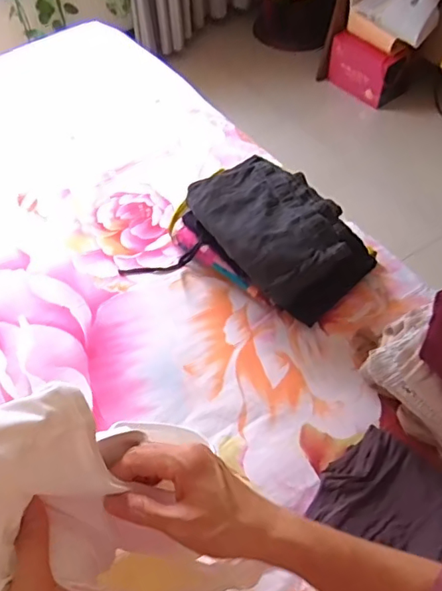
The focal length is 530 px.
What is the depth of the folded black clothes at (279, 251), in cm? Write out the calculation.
Endpoints: (195, 181), (333, 307)
Physical size ≈ 36.2 cm
Size in the image = sqrt((333 - 195)^2 + (307 - 181)^2) = 187 px
Distance = focal length * physical size / size in the image = 530 * 36.2 / 187 = 102.6 cm
